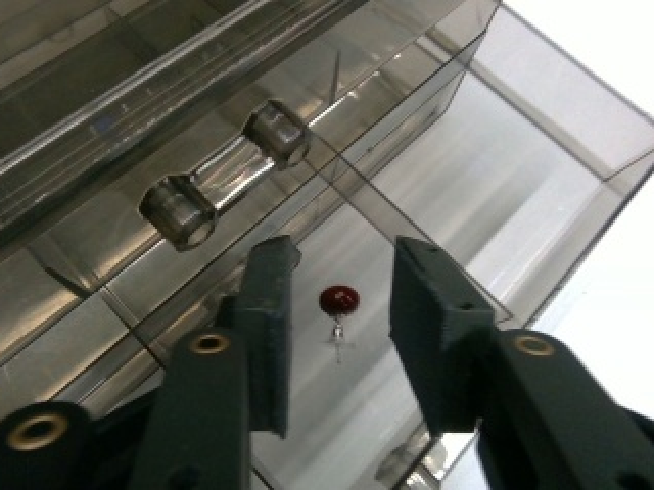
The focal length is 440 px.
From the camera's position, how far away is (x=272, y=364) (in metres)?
0.073

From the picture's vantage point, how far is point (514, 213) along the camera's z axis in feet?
0.619

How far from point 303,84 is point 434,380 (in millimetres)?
65

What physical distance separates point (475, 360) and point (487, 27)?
11.9 centimetres

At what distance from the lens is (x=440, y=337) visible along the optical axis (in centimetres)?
7.6

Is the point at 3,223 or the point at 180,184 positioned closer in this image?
the point at 3,223

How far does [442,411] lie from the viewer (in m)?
0.079

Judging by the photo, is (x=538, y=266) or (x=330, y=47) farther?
(x=538, y=266)

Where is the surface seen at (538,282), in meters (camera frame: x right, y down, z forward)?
(0.083, 0.015, 0.178)

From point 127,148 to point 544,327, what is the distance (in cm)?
15.9

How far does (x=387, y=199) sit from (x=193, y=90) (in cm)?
11.1

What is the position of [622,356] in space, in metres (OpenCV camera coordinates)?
(0.110, 0.042, 0.171)

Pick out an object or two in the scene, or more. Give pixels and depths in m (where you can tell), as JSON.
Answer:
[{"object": "chunky clear handle", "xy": [223, 172]}, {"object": "tiny red bead", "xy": [338, 301], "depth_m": 0.157}]

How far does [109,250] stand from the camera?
0.271ft

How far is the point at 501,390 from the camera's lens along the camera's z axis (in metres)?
0.067

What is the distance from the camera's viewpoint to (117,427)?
0.061 meters

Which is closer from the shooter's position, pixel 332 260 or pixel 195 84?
pixel 195 84

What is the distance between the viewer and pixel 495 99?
0.210 meters
